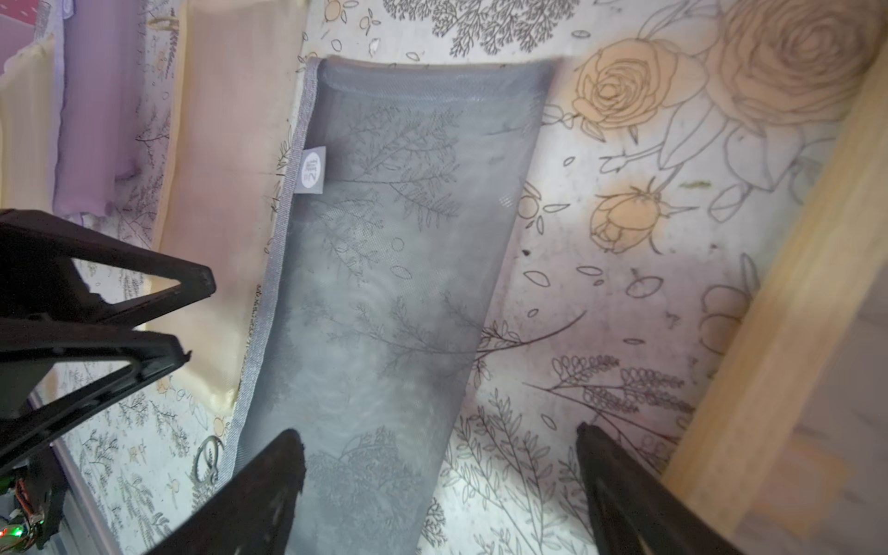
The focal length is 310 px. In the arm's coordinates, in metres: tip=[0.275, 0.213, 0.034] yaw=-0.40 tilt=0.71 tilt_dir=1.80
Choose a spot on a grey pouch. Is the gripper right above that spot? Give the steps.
Grey pouch: at (390, 249)
Spot straight below the gripper: (471, 421)
Gap right in the picture ≈ -0.037 m
Gap up in the picture ≈ 0.064 m
Picture right, in the arm's axes = (cos(yaw), sin(yaw)) = (cos(-0.40), sin(-0.40)) = (0.921, -0.389)
Picture up, in the arm's axes = (-sin(yaw), cos(yaw)) = (0.389, 0.921)
Move = gap right · picture right + gap up · picture up = -0.037 · (0.921, -0.389) + 0.064 · (0.389, 0.921) = (-0.009, 0.073) m
New position = tip + move = (0.275, 0.213) + (-0.009, 0.073) = (0.266, 0.286) m
Length of the move = √((-0.009)² + 0.073²) = 0.074 m
Lined up (within 0.02 m)? 0.074 ≥ 0.02, so no
